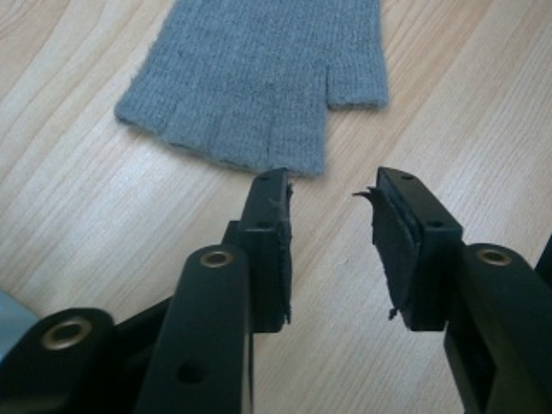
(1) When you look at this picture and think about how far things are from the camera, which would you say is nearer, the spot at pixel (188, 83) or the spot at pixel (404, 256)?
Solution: spot at pixel (404, 256)
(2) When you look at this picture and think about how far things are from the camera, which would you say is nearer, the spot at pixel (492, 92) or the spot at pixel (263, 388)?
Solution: spot at pixel (263, 388)
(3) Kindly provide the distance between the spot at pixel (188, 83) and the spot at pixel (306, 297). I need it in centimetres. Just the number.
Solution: 11.0
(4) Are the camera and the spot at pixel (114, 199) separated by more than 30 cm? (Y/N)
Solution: N
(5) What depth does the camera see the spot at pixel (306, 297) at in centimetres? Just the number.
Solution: 15.5
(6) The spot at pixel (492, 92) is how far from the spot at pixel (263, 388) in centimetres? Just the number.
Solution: 17.6
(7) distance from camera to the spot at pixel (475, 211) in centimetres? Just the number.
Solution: 16.5
